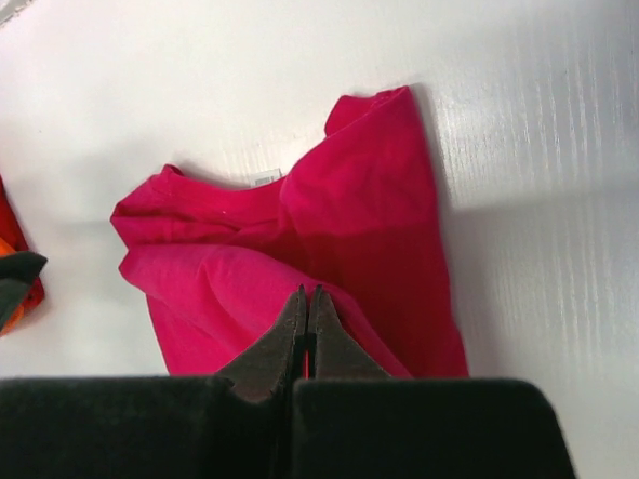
Okay, point 202,360 versus point 570,382: which one's closer to the camera?

point 570,382

Measure how far point 207,354 and point 202,360 are from each other. Measure in millimetres. Don't use digits.

eight millimetres

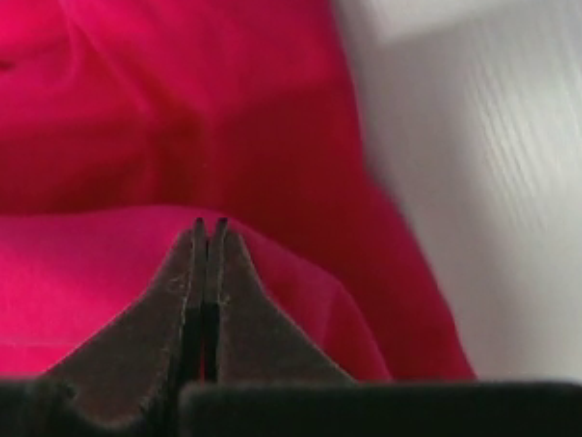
Okay, point 162,357 versus point 18,212: which one's closer to the camera?

point 162,357

Measure how far point 18,212 and point 488,293 are from each other. Measure in millimetres. Don't use digits.

one hundred eighty-one millimetres

